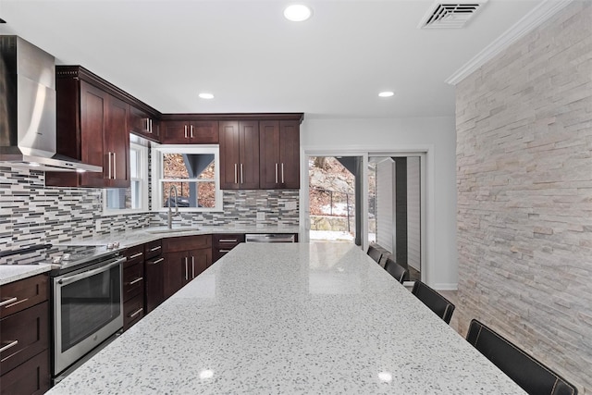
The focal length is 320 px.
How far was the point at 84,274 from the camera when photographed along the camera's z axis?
7.38 ft

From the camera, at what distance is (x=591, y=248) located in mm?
1550

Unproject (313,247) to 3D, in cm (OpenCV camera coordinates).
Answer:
(13, 39, 248)

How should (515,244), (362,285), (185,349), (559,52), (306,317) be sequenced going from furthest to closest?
1. (515,244)
2. (559,52)
3. (362,285)
4. (306,317)
5. (185,349)

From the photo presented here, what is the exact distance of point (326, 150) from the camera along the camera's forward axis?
453 cm

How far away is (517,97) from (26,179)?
3.66 metres

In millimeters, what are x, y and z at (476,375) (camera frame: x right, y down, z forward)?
(406, 399, 712)

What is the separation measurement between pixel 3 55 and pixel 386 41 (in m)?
2.54

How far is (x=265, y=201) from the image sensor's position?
4.52 meters

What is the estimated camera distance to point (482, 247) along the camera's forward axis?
2.47m

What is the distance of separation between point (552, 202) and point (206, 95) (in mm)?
3015

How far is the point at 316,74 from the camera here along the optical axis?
108 inches

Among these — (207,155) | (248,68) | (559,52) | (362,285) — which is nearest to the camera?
(362,285)

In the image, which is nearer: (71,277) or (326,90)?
(71,277)

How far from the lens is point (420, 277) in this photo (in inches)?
184

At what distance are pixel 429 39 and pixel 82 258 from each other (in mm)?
2846

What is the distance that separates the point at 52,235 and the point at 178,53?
1.95 meters

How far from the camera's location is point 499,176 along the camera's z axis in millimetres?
2240

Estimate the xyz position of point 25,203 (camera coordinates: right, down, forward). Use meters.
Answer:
(-2.15, 0.04, 2.53)

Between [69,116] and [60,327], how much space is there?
1.67 meters

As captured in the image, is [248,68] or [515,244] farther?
[248,68]

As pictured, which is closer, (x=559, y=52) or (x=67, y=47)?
(x=559, y=52)

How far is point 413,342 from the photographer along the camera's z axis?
87 cm
